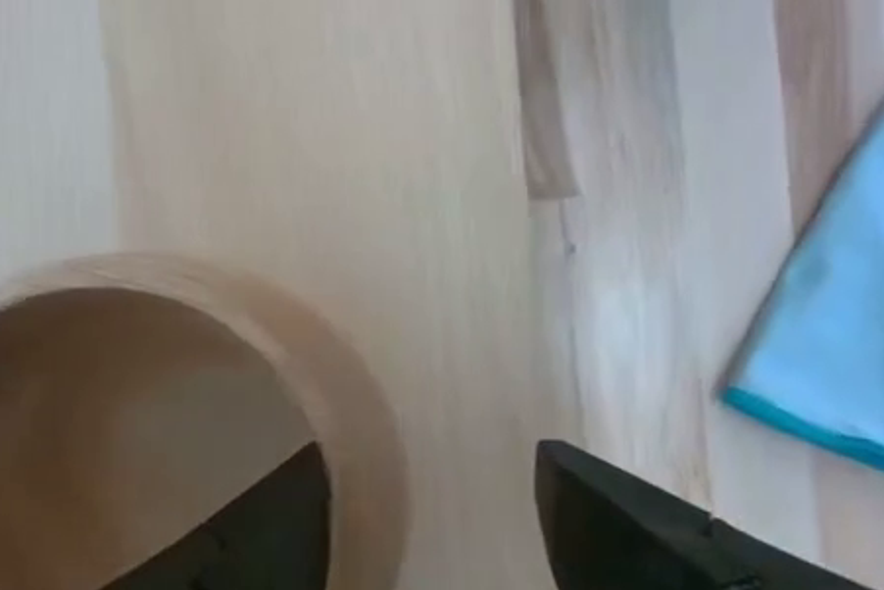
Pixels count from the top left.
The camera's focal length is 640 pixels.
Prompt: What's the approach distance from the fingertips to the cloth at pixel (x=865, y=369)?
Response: Something like 14.9 centimetres.

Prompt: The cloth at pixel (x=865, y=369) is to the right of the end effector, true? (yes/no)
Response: yes

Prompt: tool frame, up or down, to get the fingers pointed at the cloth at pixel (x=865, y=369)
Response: It's down.

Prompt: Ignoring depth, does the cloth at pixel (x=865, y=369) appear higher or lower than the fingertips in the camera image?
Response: In the camera image, the cloth at pixel (x=865, y=369) appears higher than the fingertips.

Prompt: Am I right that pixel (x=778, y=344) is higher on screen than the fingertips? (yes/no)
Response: Yes.

